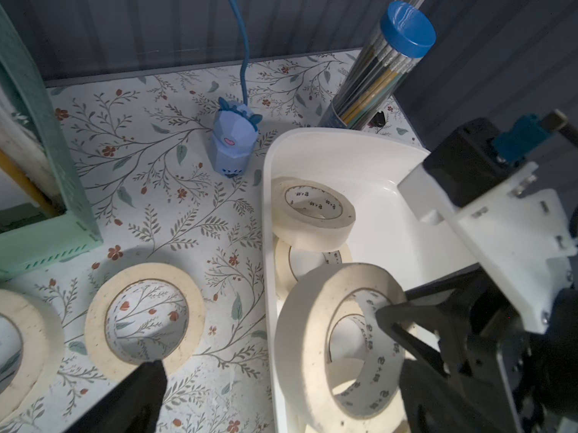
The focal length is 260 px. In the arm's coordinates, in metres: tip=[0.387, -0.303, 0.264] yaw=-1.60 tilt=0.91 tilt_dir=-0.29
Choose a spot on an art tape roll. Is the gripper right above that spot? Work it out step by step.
Art tape roll: pixel (31, 329)
Spot straight below the gripper: (215, 352)
Gap right in the picture ≈ -0.172 m
Gap up in the picture ≈ 0.021 m
Picture right, in the arm's axes = (cos(yaw), sin(yaw)) = (cos(-1.60), sin(-1.60)) = (-0.029, -1.000)
Picture up, in the arm's axes = (-sin(yaw), cos(yaw)) = (1.000, -0.029)
Move = gap right × picture right + gap up × picture up = -0.172 × (-0.029, -1.000) + 0.021 × (1.000, -0.029) = (0.026, 0.171) m
New position = tip + move = (0.387, -0.303) + (0.026, 0.171) = (0.413, -0.132) m
Distance to move = √(0.026² + 0.171²) = 0.173 m
Lined up (within 0.02 m)? 0.173 ≥ 0.02, so no
